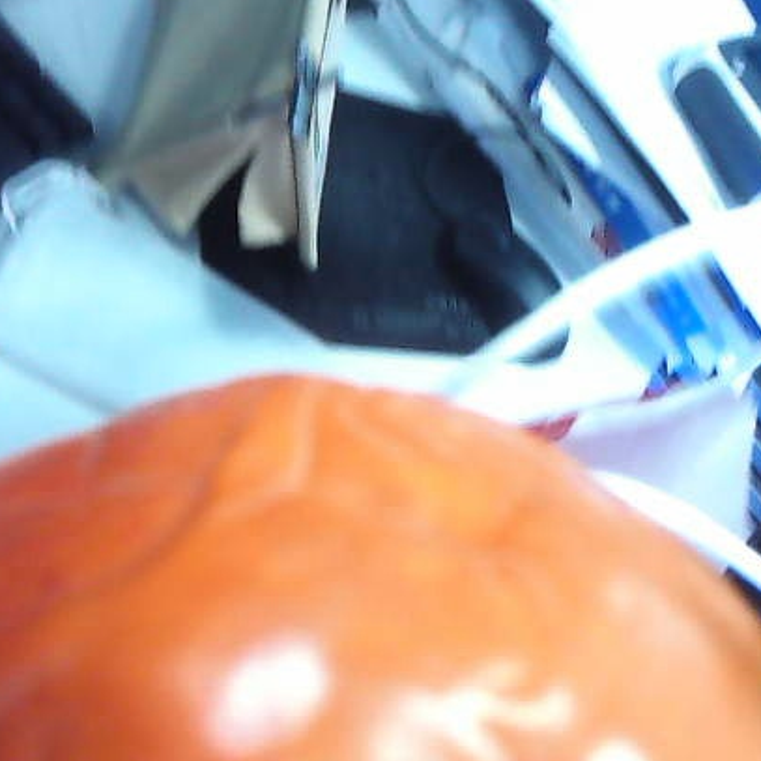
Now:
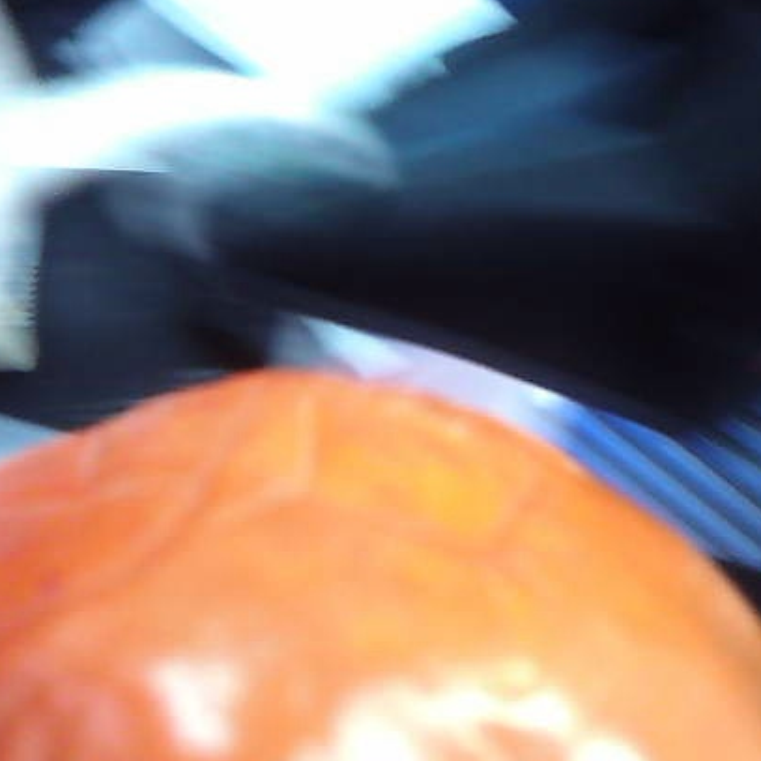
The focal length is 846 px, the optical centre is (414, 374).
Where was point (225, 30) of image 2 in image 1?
out of view
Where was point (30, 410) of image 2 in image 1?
[314, 301]
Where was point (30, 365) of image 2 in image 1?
[316, 260]
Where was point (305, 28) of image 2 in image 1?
out of view
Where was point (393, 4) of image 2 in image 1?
out of view
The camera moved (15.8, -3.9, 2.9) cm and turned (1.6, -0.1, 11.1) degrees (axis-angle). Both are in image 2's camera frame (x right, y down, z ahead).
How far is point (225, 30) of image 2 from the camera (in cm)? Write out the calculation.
Same point in image 1: out of view, so can't triangulate
Estimated depth ≈ 54.3 cm
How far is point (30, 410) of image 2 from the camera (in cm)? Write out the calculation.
Same point in image 1: (314, 301)
Lens distortion: small
Corrected for the turn = (314, 301) rotated by (-1.6, 0.1, -11.1) degrees = (306, 345)
Shift in x = 306 − 30 = 276 px
Pixels from centre = 306 − 414 = -108 px
Depth = (focal length × move right − pixels from centre × move ahead) / shift = (846 × 15.8 − (-108) × 2.9) / 276 = (13366.8 − (-313.2)) / 276 = 13680 / 276 = 49.6 cm
